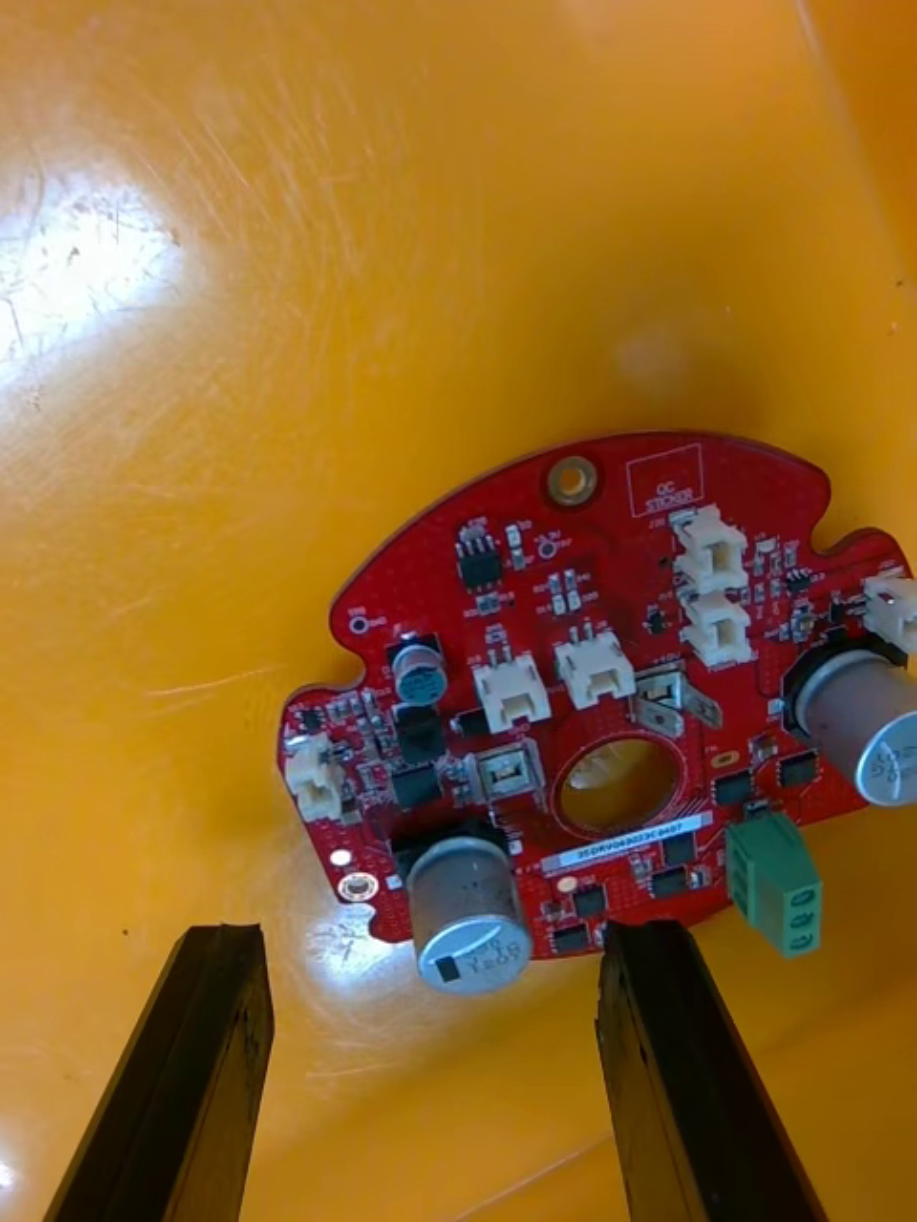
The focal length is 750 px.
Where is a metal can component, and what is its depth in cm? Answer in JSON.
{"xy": [467, 919], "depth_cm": 9.8}
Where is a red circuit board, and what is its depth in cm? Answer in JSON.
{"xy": [621, 548], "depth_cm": 9.4}
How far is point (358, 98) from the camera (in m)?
0.088
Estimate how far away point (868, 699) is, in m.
0.098
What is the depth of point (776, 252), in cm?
9.8
